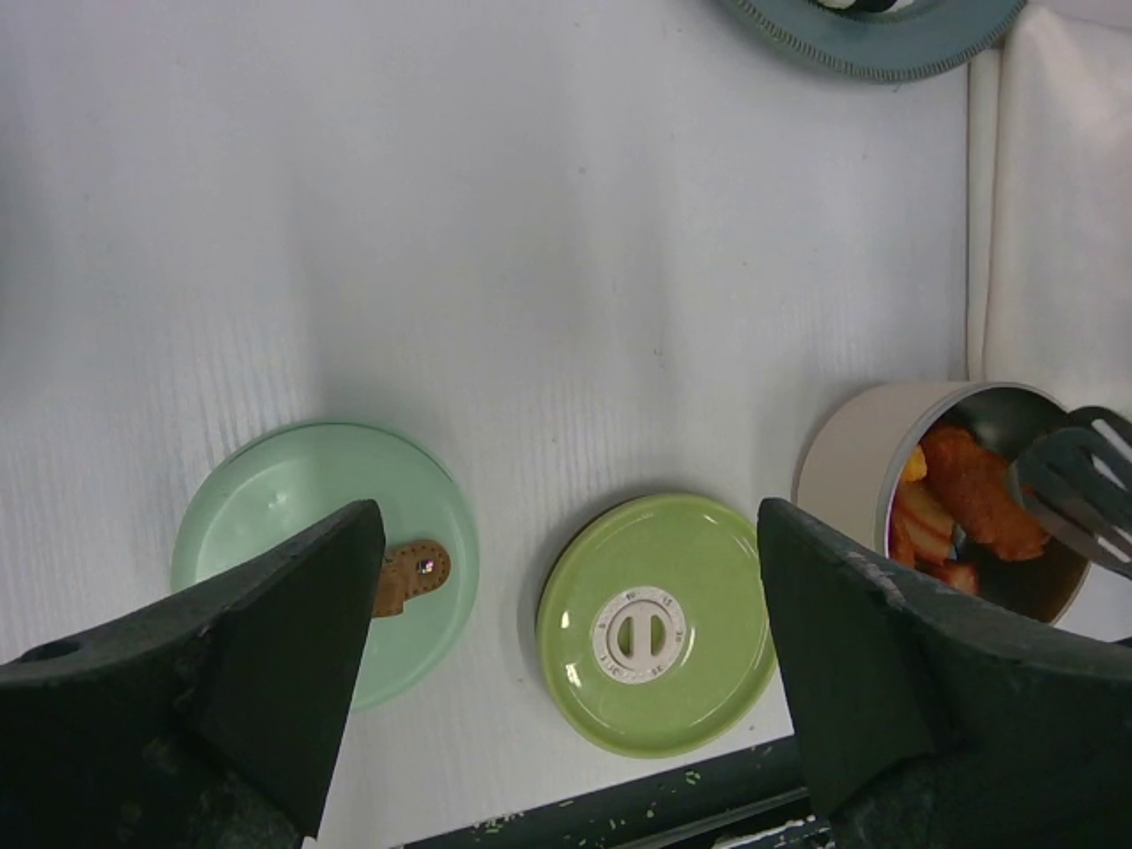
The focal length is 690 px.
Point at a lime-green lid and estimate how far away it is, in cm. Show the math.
Pixel: (655, 627)
Edge pixels: (633, 501), (672, 754)
Apparent size = √((672 − 633)² + (754 − 501)²) = 256 px
Actual size ≈ 11.4 cm
Depth = focal length × actual size ÷ apparent size = 690 × 11.4 ÷ 256 = 30.7 cm
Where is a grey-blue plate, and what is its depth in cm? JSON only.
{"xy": [925, 39], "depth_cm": 30.7}
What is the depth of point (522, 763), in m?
0.294
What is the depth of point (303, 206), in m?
0.251
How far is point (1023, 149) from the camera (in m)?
0.328
